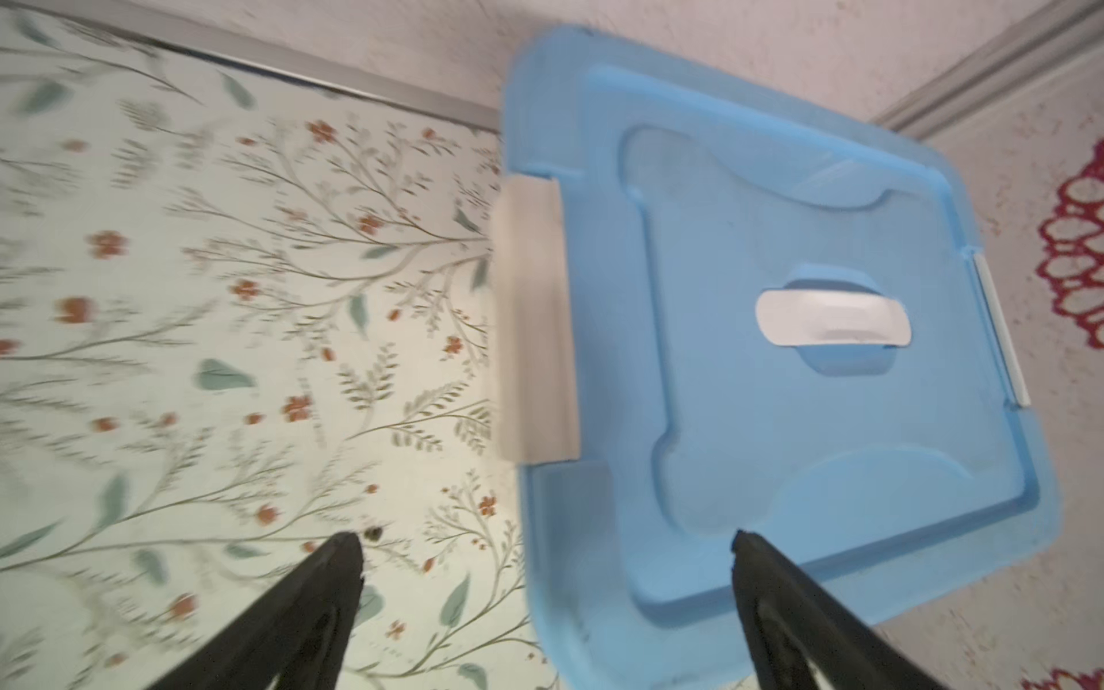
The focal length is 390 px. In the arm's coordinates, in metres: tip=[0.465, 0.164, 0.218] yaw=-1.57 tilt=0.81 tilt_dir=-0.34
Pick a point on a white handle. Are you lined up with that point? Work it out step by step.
White handle: at (802, 317)
Where the gripper would land if lowered straight down: (509, 530)
Offset right in the picture ≈ 0.133 m
Offset up in the picture ≈ 0.078 m
Picture right, in the arm's axes = (cos(yaw), sin(yaw)) = (cos(-1.57), sin(-1.57)) = (0.001, -1.000)
Picture up, in the arm's axes = (-sin(yaw), cos(yaw)) = (1.000, 0.001)
Move = offset right · picture right + offset up · picture up = 0.133 · (0.001, -1.000) + 0.078 · (1.000, 0.001) = (0.078, -0.133) m
Goal = tip + move = (0.465, 0.164) + (0.078, -0.133) = (0.543, 0.031) m
Length of the move = √(0.078² + (-0.133)²) = 0.154 m
Lined up (within 0.02 m)? 0.154 ≥ 0.02, so no
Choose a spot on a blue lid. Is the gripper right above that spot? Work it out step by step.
Blue lid: at (871, 453)
Where the gripper would land if lowered straight down: (509, 530)
Offset right in the picture ≈ 0.170 m
Offset up in the picture ≈ 0.022 m
Picture right, in the arm's axes = (cos(yaw), sin(yaw)) = (cos(-1.57), sin(-1.57)) = (0.001, -1.000)
Picture up, in the arm's axes = (-sin(yaw), cos(yaw)) = (1.000, 0.001)
Move = offset right · picture right + offset up · picture up = 0.170 · (0.001, -1.000) + 0.022 · (1.000, 0.001) = (0.022, -0.170) m
Goal = tip + move = (0.465, 0.164) + (0.022, -0.170) = (0.487, -0.006) m
Length of the move = √(0.022² + (-0.170)²) = 0.171 m
Lined up (within 0.02 m)? 0.171 ≥ 0.02, so no
